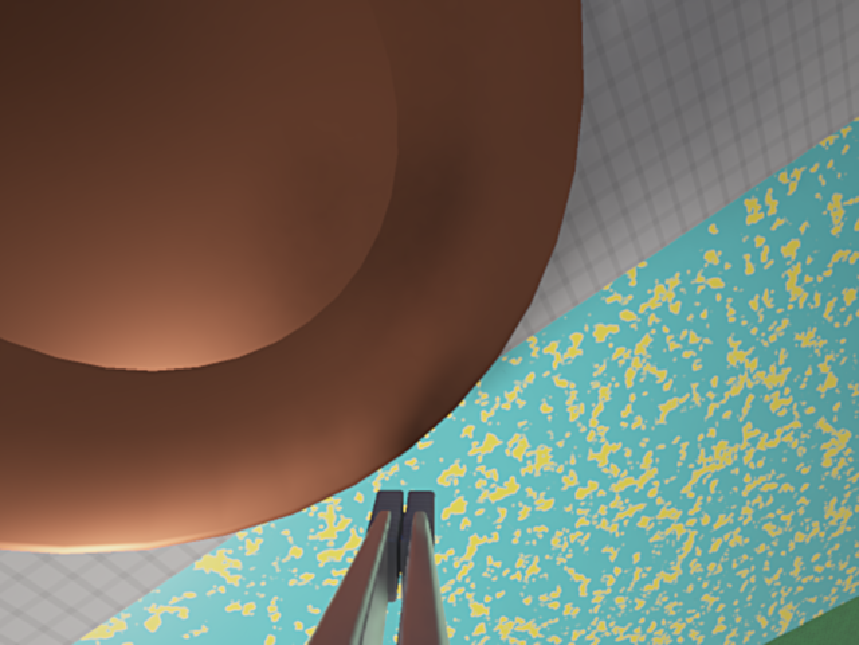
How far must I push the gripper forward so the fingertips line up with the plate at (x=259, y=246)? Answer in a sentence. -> Counting only the direction the gripper points, the plate is ahead of the jaw tips by 13 millimetres.
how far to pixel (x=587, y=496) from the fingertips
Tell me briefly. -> The distance from the fingertips to pixel (x=587, y=496) is 116 millimetres.
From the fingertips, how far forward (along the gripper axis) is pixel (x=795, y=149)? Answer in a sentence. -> In the gripper's forward direction, the gap from the tips to pixel (x=795, y=149) measures 73 millimetres.
